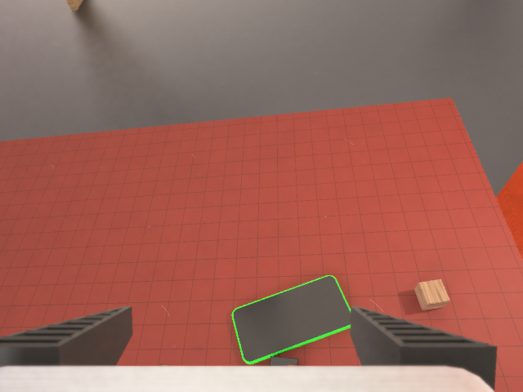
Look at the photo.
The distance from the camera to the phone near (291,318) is 0.419 m.
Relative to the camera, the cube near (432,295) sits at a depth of 0.394 m.
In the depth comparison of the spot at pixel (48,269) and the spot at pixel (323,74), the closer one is the spot at pixel (48,269).
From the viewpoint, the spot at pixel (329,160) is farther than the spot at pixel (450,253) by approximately 0.114 m.
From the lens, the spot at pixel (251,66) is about 1.840 m away.
